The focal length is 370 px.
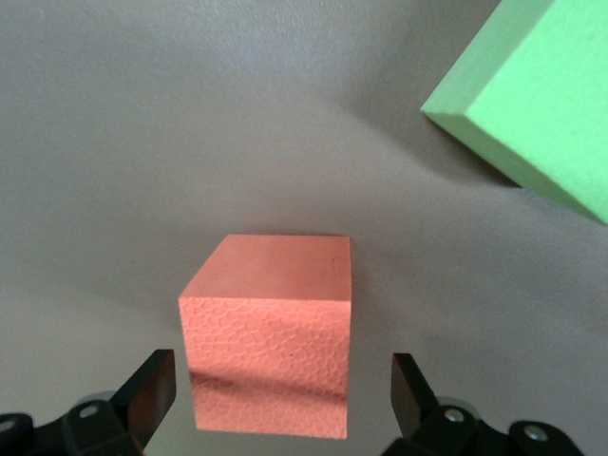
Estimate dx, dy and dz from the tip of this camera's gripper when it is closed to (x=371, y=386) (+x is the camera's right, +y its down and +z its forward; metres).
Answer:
(0.046, 0.023, 0.039)

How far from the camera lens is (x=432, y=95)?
151 mm

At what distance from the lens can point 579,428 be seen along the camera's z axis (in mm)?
201

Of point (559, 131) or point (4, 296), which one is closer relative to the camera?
point (559, 131)

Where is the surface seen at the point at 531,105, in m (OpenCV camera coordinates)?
(0.060, -0.034, 0.098)

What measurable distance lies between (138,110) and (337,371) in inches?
5.58

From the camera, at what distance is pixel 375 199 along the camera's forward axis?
0.560 ft

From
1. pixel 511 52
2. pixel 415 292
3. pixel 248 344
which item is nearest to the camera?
pixel 511 52

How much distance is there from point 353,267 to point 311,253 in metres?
0.032

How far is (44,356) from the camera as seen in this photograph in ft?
0.710

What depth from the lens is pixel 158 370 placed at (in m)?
0.134

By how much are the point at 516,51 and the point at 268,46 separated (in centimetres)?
9.7

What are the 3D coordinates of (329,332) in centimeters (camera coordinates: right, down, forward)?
(0.7, 3.4, 12.3)

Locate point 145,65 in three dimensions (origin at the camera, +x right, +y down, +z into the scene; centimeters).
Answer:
(-7.1, -7.3, 16.1)

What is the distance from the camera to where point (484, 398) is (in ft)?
0.655

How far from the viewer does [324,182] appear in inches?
6.70

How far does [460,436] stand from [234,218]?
5.04 inches

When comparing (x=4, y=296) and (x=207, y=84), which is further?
(x=4, y=296)

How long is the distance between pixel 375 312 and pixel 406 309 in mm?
15

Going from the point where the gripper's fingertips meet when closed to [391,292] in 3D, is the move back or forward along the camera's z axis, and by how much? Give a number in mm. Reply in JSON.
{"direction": "forward", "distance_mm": 20}

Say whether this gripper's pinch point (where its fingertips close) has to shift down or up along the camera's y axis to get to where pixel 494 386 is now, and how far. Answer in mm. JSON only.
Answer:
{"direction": "down", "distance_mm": 21}

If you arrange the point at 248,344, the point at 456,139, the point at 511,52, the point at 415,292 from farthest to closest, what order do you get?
1. the point at 415,292
2. the point at 456,139
3. the point at 248,344
4. the point at 511,52

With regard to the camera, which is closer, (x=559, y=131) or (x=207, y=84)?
(x=559, y=131)

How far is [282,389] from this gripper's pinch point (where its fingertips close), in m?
0.032

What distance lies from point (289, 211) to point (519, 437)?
121 mm

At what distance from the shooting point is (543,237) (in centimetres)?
17.0

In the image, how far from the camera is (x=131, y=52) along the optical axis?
160 mm
